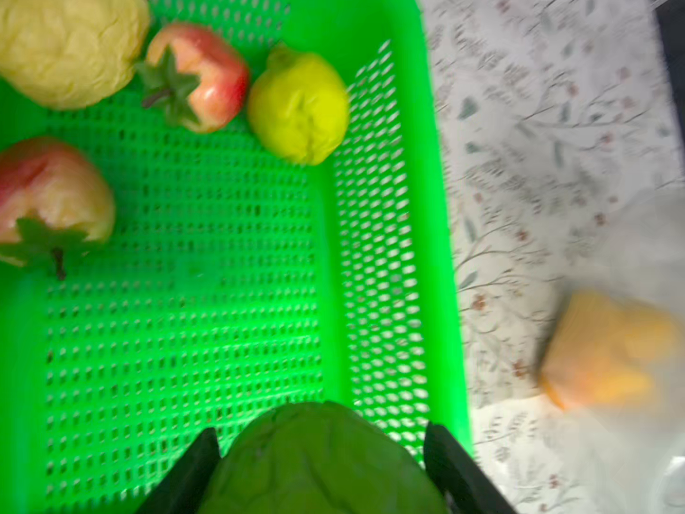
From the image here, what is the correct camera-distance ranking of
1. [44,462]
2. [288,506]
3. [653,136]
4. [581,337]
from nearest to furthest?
[288,506], [44,462], [581,337], [653,136]

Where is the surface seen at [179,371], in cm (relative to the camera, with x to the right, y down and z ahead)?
(-10.6, 7.0, 20.0)

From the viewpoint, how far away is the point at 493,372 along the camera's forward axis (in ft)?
1.01

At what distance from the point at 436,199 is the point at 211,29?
175 millimetres

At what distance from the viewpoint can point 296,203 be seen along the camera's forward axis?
0.808 ft

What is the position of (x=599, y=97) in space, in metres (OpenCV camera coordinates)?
(0.324, -0.189, 0.430)

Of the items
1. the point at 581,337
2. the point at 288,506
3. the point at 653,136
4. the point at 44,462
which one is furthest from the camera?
the point at 653,136

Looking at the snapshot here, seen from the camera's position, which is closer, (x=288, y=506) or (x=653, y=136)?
(x=288, y=506)

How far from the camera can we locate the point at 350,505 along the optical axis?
0.215 feet

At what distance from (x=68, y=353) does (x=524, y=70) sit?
19.25 inches

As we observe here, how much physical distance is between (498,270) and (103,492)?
0.35 metres

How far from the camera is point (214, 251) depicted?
0.22m

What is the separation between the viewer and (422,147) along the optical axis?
0.602 ft

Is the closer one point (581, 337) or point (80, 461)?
point (80, 461)

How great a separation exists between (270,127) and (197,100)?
0.147ft

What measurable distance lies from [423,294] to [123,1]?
8.84 inches

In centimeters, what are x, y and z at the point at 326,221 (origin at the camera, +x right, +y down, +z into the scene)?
(-1.3, -2.6, 24.9)

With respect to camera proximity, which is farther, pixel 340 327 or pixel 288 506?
pixel 340 327

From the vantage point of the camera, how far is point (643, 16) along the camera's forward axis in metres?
0.50

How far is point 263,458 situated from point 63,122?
0.768ft

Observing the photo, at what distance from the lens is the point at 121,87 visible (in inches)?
7.37

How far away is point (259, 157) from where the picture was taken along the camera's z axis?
0.783 feet

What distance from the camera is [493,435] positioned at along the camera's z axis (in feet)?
0.98
